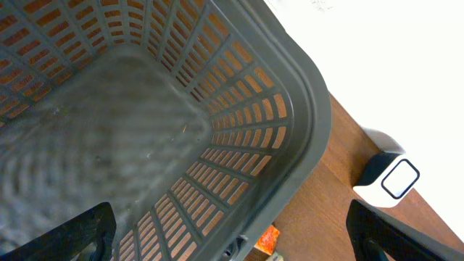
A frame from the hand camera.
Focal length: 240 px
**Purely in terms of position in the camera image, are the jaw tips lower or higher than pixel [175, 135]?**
lower

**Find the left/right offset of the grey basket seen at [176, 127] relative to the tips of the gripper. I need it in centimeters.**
10.1 centimetres to the left

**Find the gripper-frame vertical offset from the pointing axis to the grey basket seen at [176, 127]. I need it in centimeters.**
10.8 centimetres down

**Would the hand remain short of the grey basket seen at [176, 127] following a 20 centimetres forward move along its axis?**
yes

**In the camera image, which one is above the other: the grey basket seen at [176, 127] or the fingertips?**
the grey basket seen at [176, 127]

